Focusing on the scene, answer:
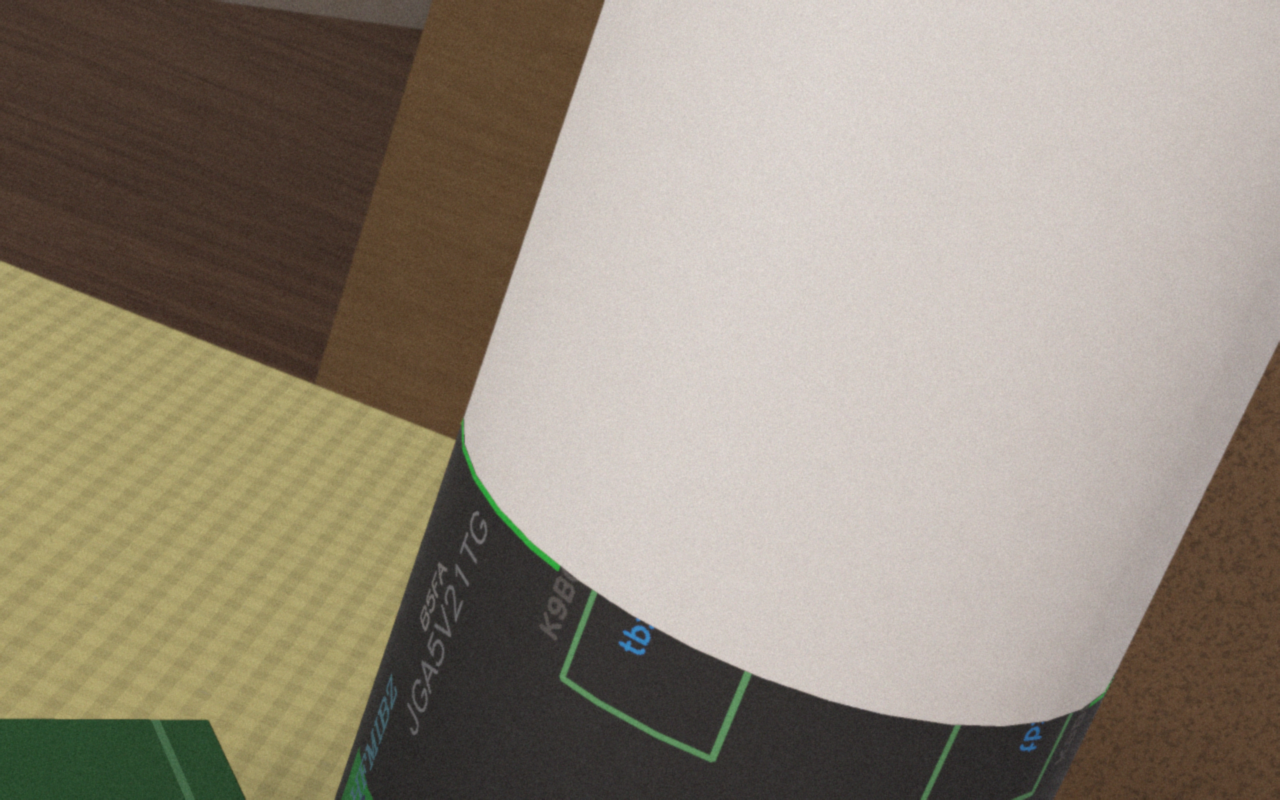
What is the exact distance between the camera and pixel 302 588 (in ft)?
1.717

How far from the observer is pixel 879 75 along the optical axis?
20.4 centimetres

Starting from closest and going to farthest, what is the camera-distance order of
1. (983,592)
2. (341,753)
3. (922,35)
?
(922,35) < (983,592) < (341,753)

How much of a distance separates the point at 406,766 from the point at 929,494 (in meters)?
0.078

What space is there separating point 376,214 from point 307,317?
31.15 inches

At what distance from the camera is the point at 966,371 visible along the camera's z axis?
0.695 feet

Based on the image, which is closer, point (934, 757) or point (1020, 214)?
point (1020, 214)

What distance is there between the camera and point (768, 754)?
230 mm

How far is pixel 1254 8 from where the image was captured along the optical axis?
0.666 feet

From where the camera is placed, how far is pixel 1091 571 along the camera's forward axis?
229 millimetres

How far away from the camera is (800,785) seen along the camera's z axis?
0.231 metres

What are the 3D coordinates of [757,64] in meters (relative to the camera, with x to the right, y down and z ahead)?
(0.012, -0.034, 0.211)

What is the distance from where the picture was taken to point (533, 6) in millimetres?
1764

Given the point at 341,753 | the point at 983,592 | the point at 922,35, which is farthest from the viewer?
the point at 341,753

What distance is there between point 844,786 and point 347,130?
3196mm

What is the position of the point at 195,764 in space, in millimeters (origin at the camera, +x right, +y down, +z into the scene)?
(-63, 52, 299)

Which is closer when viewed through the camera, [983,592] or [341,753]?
[983,592]

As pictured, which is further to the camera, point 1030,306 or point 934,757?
point 934,757

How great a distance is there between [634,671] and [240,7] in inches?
146.13

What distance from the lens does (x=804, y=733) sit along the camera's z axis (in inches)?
8.99

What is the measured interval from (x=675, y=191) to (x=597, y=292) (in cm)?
1.6

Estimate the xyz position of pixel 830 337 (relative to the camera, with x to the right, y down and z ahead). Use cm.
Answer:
(1.9, -0.6, 21.3)

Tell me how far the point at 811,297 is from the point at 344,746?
28.2cm
